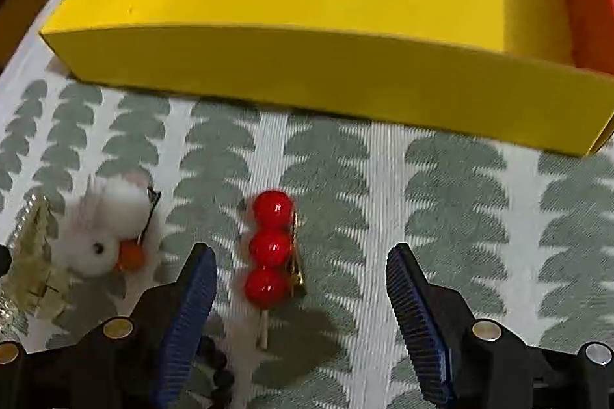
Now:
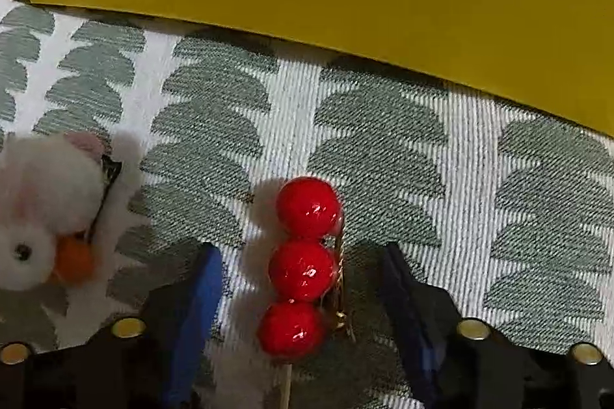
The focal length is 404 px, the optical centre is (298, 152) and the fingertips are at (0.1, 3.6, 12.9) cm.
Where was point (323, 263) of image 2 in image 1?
[283, 242]
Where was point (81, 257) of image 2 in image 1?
[136, 254]
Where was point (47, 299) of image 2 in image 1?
[110, 287]
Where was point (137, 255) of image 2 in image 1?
[173, 252]
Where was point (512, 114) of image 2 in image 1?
[416, 133]
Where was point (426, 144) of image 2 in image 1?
[355, 160]
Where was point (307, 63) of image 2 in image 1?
[279, 114]
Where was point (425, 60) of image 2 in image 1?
[349, 105]
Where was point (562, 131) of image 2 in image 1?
[456, 140]
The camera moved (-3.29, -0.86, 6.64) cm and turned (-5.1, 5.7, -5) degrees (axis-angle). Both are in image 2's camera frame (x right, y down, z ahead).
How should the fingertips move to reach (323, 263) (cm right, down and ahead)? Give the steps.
Match in image 1: (283, 242)
Lens distortion: small
With the camera's turn undone = (283, 242) rotated by (5.1, -5.7, 5) degrees = (237, 202)
Shift in x = 237 − 323 = -86 px
Pixels from centre = 237 − 298 = -61 px
Depth = (focal length × move right − pixels from centre × move ahead) ÷ shift = (404 × (-3.29) − (-61) × 6.64) ÷ (-86) = (-1329.16 − (-405.04)) ÷ (-86) = -924.12 ÷ (-86) = 10.7 cm
Right of the camera = (x − centre x) × depth ÷ focal length = (323 − 298) × 10.7 ÷ 404 = 0.7 cm
Down from the camera = (y − centre y) × depth ÷ focal length = (263 − 152) × 10.7 ÷ 404 = 2.9 cm
Offset = (right, down, depth) − fingertips = (0.7, 2.9, 10.7) − (0.1, 3.6, 12.9) = (0.6, -0.7, -2.2) cm
Between the fingers? maybe
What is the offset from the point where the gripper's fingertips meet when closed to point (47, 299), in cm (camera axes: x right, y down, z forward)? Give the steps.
Match in image 1: (110, 287)
Lens distortion: too large to triangulate
Depth by eye ≈ 12.6 cm
Right of the camera ≈ -9.7 cm
Down from the camera ≈ 5.7 cm
Offset = (right, down, depth) − fingertips = (-9.7, 5.7, 12.6) − (0.1, 3.6, 12.9) = (-9.8, 2.1, -0.3) cm
Between the fingers? no
